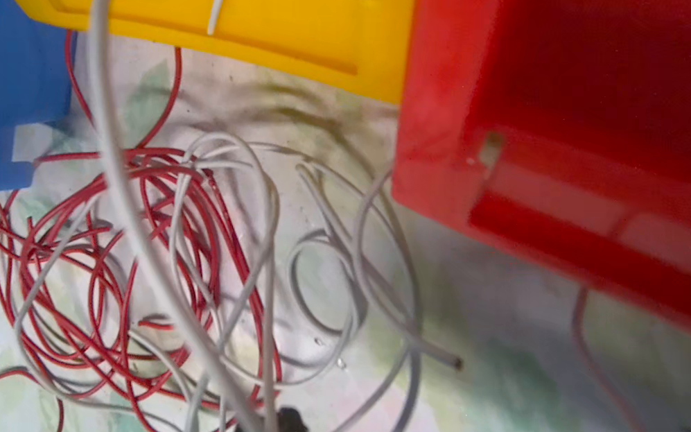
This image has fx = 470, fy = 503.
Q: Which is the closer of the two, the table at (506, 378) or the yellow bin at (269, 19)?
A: The yellow bin, I think.
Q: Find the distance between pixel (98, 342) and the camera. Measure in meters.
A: Roughly 0.164 m.
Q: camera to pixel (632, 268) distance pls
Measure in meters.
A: Its depth is about 0.084 m.
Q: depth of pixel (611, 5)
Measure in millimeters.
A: Roughly 106 mm.
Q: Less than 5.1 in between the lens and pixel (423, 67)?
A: yep
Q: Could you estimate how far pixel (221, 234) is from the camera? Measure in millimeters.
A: Roughly 142 mm.
